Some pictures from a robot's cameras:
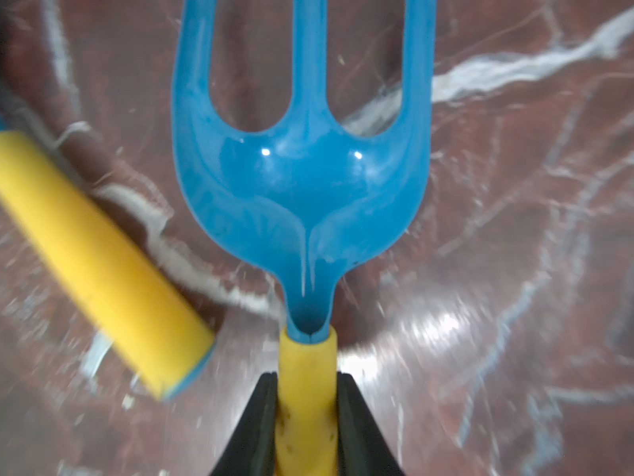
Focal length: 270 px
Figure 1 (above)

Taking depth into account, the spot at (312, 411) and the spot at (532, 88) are 11.6 cm apart.
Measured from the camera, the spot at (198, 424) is 12.1 cm away.
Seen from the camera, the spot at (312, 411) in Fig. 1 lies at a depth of 7.5 cm.
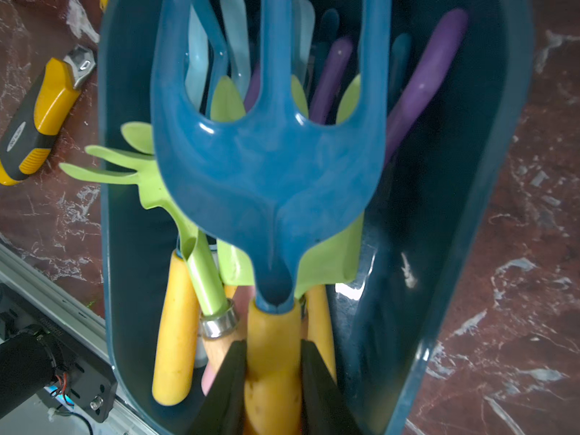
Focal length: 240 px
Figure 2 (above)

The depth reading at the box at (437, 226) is 9.8 cm.
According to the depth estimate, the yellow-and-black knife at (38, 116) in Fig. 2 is 18.6 cm from the camera.
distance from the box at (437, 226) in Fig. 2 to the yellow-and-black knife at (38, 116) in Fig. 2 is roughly 29.1 cm
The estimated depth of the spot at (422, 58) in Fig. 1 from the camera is 9.0 cm.
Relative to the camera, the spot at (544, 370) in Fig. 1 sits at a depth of 10.9 cm.
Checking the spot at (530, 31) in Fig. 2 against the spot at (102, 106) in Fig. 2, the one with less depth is the spot at (530, 31) in Fig. 2.
